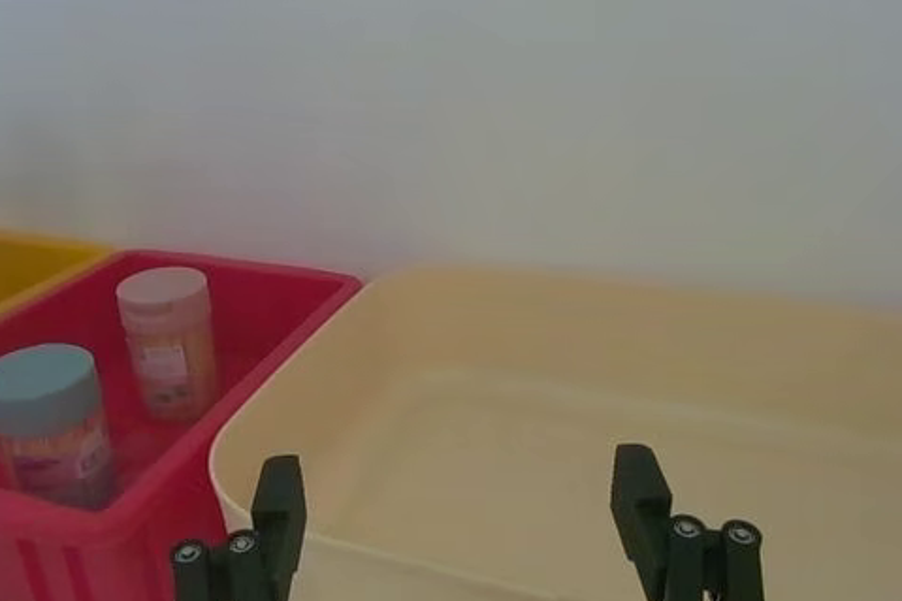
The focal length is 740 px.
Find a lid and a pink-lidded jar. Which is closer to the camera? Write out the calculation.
Lid: pixel (38, 389), depth ≈ 31.4 cm
Pink-lidded jar: pixel (164, 302), depth ≈ 39.8 cm
Comparison: 31.4 < 39.8
Answer: lid
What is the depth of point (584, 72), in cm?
40.1
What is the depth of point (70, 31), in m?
0.474
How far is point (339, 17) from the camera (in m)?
0.424
